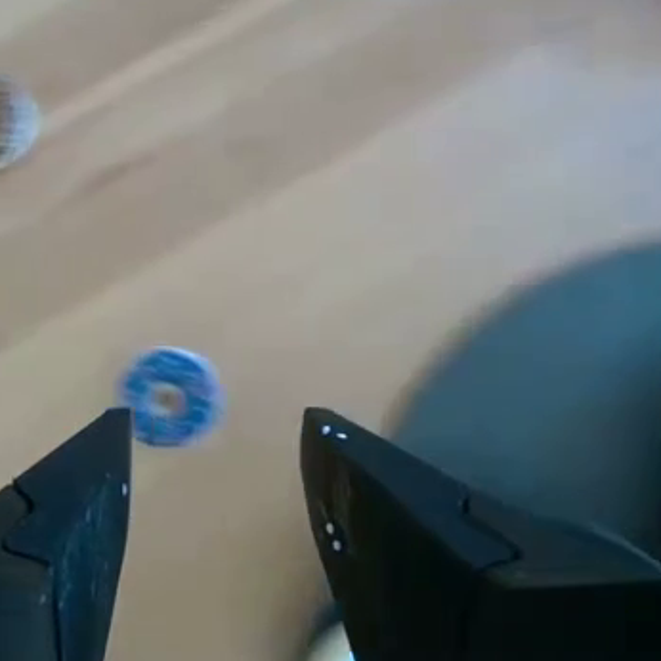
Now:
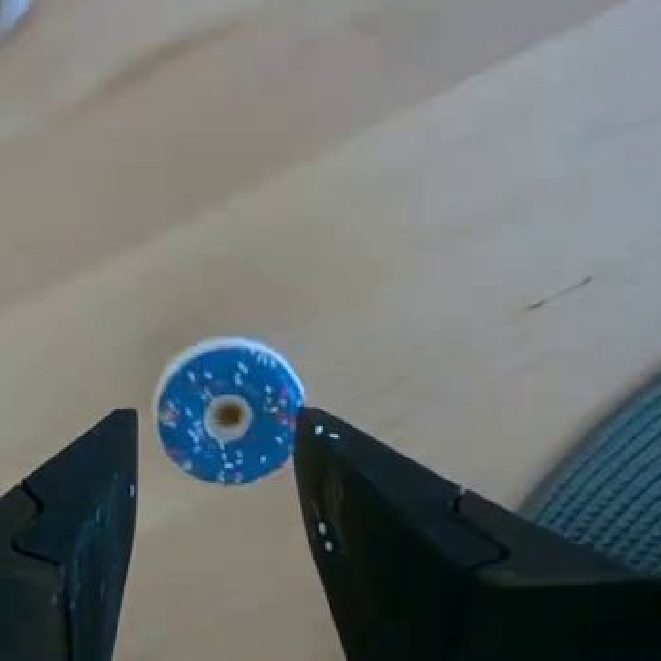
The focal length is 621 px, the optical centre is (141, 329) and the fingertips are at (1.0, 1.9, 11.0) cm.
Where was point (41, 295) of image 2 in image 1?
[34, 331]
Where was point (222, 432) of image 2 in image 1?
[167, 403]
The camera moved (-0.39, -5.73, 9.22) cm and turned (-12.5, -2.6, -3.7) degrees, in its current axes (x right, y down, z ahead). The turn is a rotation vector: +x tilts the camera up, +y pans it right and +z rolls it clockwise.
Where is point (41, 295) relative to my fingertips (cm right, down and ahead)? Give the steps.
Same point in image 1: (34, 331)
Lens distortion: small
Without the rotation = (34, 331) rotated by (12.5, 2.6, 3.7) degrees = (65, 188)
Parallax in y = 188 - 295 = -107 px
Pixels from centre = 188 - 329 = -141 px
Depth = (focal length * move down - pixels from centre * move ahead) / parallax = (621 * (-5.73) - (-141) * 9.22) / (-107) = (-3558.33 - (-1300.02)) / (-107) = -2258.31 / (-107) = 21.1 cm
Right of the camera = (x - centre x) * depth / focal length = (41 - 141) * 21.1 / 621 = -3.4 cm
Down from the camera = (y - centre y) * depth / focal length = (295 - 329) * 21.1 / 621 = -1.2 cm
From the fingertips = (right, down, depth) - fingertips = (-3.4, -1.2, 21.1) - (1.0, 1.9, 11.0) = (-4.4, -3.1, 10.1) cm
Between the fingers? no
